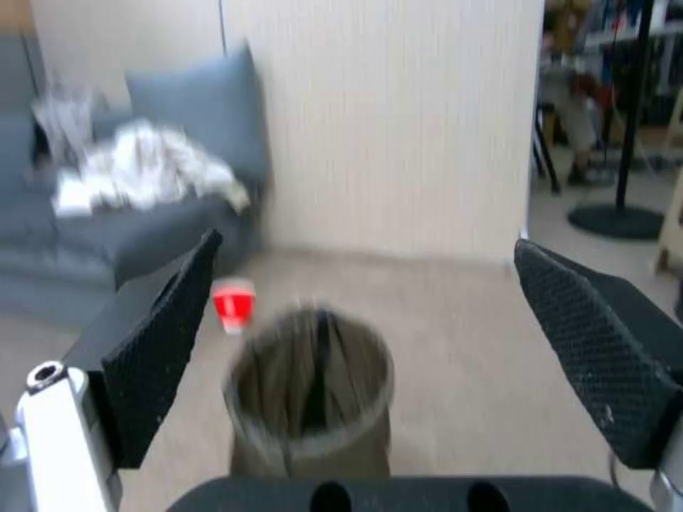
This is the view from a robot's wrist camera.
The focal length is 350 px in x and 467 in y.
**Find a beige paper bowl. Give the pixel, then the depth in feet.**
I can't see the beige paper bowl here.

